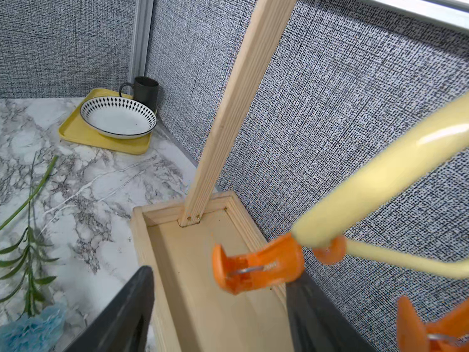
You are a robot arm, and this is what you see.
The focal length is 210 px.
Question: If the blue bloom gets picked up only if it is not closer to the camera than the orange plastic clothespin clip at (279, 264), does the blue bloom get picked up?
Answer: Yes

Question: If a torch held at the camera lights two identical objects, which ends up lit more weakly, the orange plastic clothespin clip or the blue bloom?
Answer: The blue bloom

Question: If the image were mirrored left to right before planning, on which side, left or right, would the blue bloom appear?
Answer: Right

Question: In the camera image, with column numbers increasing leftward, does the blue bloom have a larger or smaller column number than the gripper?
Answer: Larger

